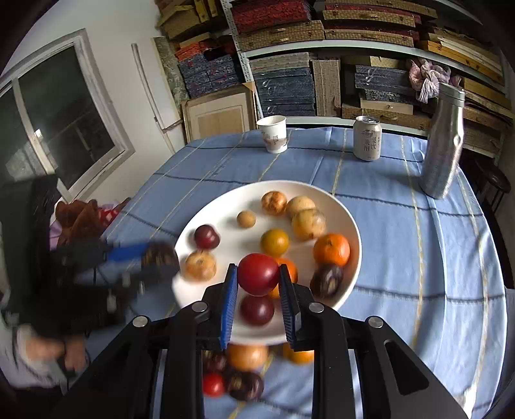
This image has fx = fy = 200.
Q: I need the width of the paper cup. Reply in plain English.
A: I'd estimate 2.4 inches.
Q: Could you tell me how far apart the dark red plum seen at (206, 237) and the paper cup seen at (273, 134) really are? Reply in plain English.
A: Around 11.8 inches.
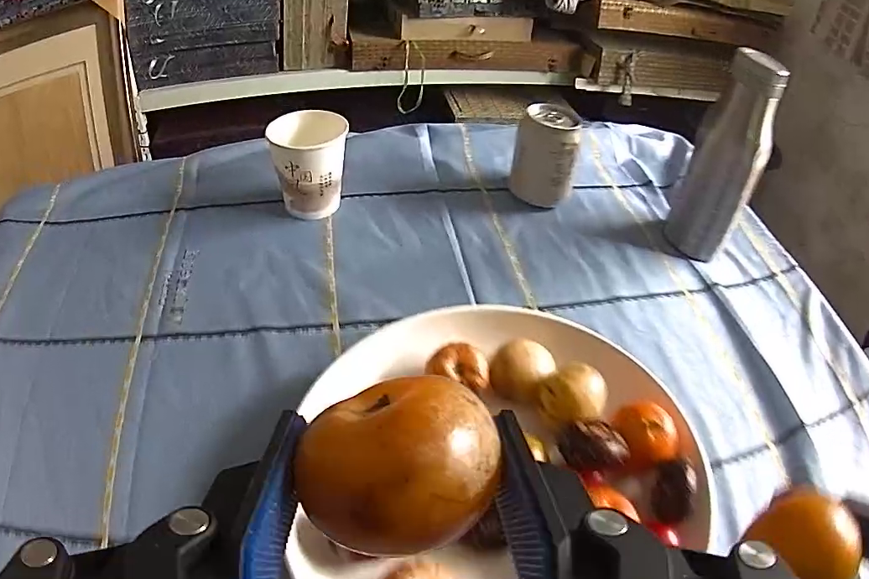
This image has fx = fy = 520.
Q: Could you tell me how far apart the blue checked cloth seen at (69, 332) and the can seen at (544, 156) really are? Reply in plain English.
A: Around 17.5 inches.
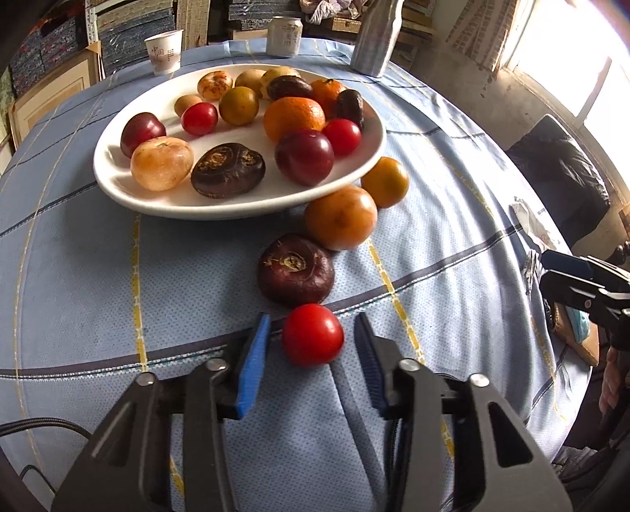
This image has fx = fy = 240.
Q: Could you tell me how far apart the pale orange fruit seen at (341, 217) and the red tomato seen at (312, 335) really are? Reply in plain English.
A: Around 2.5 inches.
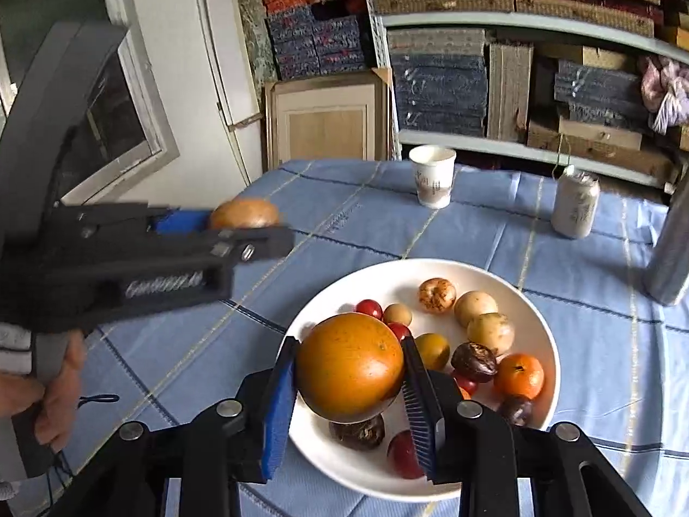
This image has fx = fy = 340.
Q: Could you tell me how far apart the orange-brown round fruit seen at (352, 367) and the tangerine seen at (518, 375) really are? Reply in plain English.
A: Around 7.9 inches.
